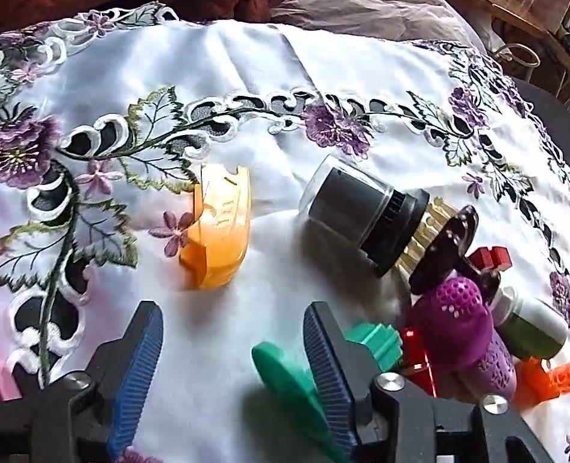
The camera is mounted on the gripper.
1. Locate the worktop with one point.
(253, 80)
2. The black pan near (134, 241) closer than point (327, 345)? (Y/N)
Black pan not visible
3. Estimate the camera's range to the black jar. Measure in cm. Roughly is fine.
20
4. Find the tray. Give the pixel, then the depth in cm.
Not in frame
